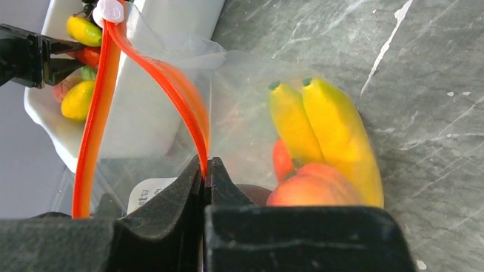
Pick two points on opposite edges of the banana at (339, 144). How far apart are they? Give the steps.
Real size: about 3.9 cm
Edge pixels: (322, 152), (366, 134)
Size in pixels = sqrt((366 - 322)^2 + (152 - 134)^2) = 48 px
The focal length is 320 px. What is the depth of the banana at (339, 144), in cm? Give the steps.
Distance = focal length * real size / size in pixels = 320 * 3.9 / 48 = 26.0 cm
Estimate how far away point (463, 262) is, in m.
0.247
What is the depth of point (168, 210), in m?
0.087
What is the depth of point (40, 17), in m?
0.589
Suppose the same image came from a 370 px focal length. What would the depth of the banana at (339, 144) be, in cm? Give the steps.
Distance = focal length * real size / size in pixels = 370 * 3.9 / 48 = 30.1 cm
